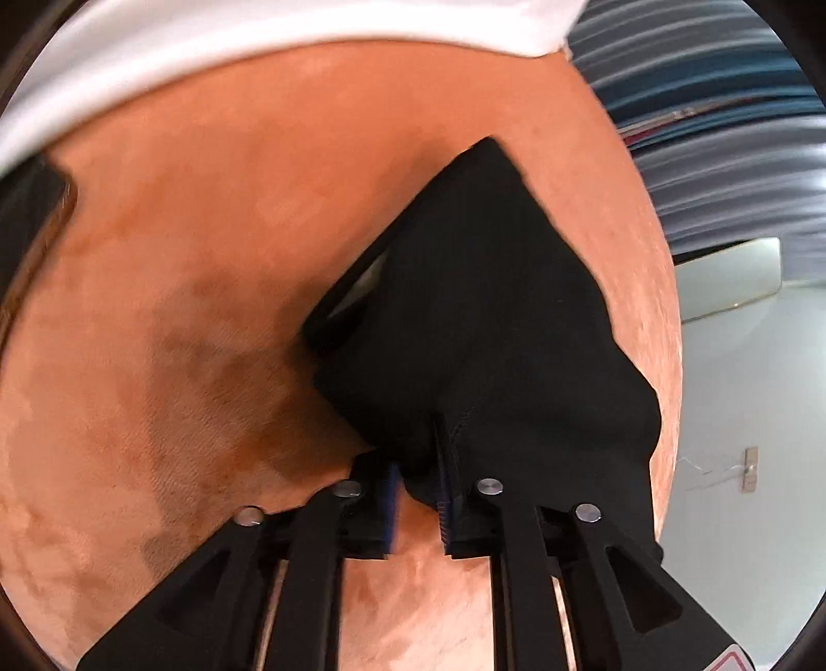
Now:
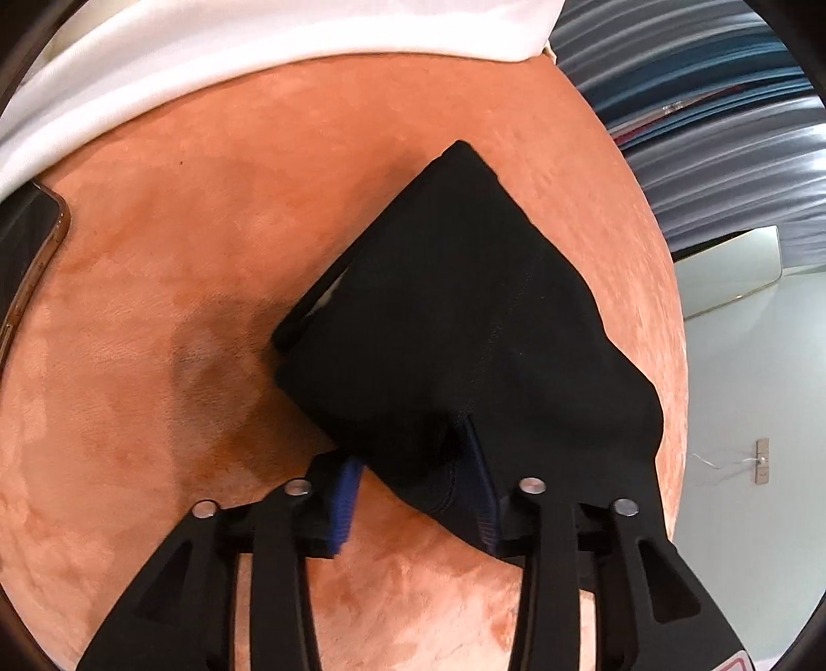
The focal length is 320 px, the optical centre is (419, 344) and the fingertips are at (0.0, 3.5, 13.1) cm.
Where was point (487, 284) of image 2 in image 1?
[514, 280]
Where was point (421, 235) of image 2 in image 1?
[453, 228]
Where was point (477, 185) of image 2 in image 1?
[501, 181]
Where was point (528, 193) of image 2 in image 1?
[543, 191]
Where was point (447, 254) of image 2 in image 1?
[477, 248]
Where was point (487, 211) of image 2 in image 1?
[514, 207]
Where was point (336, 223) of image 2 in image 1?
[362, 212]
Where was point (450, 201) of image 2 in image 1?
[480, 195]
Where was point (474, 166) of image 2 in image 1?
[499, 163]
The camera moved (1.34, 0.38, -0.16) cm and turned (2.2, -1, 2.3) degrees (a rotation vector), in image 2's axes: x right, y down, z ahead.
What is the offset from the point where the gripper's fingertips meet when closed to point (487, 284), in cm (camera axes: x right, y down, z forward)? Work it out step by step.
Same point in image 1: (514, 280)
Lens distortion: too large to triangulate
Estimated depth ≈ 15.0 cm
Right of the camera = (x − centre x) × depth ÷ focal length = (487 − 419) × 15.0 ÷ 320 = 3.2 cm
Down from the camera = (y − centre y) × depth ÷ focal length = (284 − 344) × 15.0 ÷ 320 = -2.8 cm
Offset = (right, down, depth) − fingertips = (3.2, -2.8, 15.0) − (0.0, 3.5, 13.1) = (3.2, -6.3, 1.9) cm
Between the fingers? no
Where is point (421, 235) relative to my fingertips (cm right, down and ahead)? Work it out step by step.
Same point in image 1: (453, 228)
Lens distortion: small
Without the rotation = (453, 228) rotated by (-2.2, 1, -2.3) degrees = (454, 240)
Shift in x = 454 − 421 = 33 px
Pixels from centre = 454 − 419 = 35 px
Depth = (focal length × move right − pixels from centre × move ahead) ÷ shift = (320 × 1.34 − 35 × (-0.16)) ÷ 33 = (428.8 − (-5.6)) ÷ 33 = 434.4 ÷ 33 = 13.2 cm
Right of the camera ≈ 0.1 cm
Down from the camera ≈ -4.7 cm
Offset = (right, down, depth) − fingertips = (0.1, -4.7, 13.2) − (0.0, 3.5, 13.1) = (0.1, -8.2, 0.1) cm
Between the fingers? no
